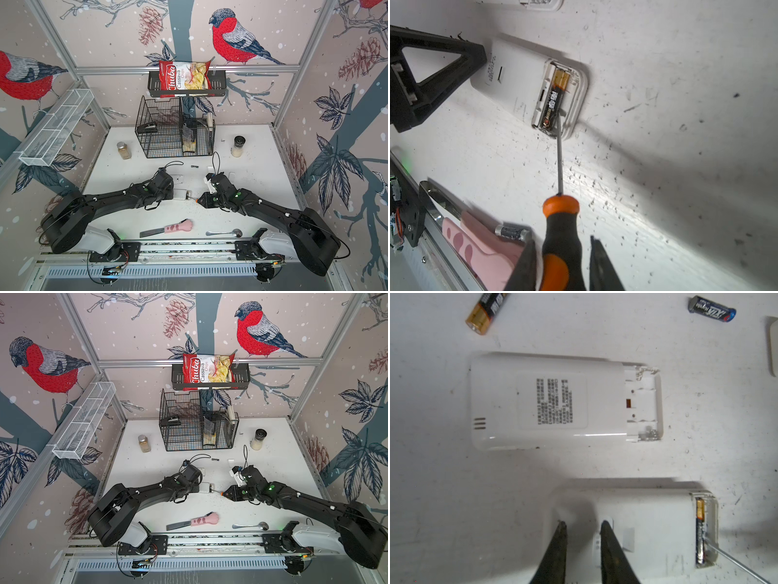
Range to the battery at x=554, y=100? 15.3 centimetres.
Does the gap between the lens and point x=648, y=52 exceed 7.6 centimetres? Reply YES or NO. YES.
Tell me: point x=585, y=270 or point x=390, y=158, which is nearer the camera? Point x=585, y=270.
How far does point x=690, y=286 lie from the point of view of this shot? 13.0 centimetres.
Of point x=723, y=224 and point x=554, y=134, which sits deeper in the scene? Point x=554, y=134.
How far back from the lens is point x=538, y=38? 17.0 centimetres.
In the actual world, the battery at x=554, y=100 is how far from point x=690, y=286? 13.7 centimetres.
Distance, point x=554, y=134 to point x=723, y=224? 11.5 centimetres.
